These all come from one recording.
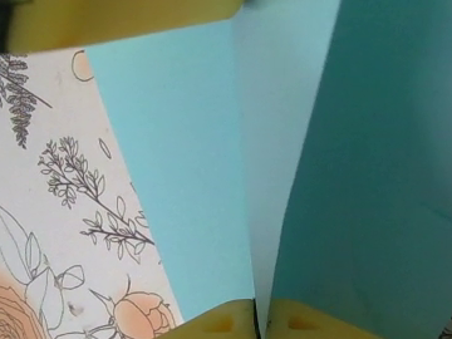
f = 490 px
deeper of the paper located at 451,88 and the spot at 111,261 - The spot at 111,261
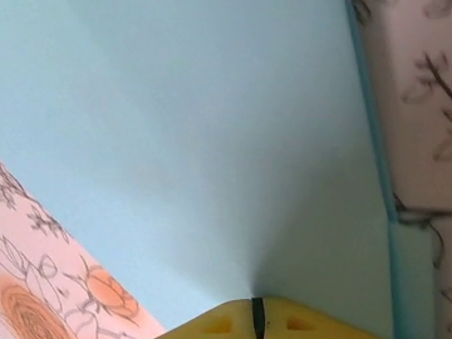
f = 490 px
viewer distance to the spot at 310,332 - 0.077 m
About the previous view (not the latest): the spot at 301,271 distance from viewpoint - 0.101 m
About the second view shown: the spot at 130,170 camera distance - 0.099 m
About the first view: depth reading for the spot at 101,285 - 0.131 m
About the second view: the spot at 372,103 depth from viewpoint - 0.063 m
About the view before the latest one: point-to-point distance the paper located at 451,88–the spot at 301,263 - 0.045 m
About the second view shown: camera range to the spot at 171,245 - 0.102 m
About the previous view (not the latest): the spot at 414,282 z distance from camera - 0.089 m
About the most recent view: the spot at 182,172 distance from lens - 0.089 m
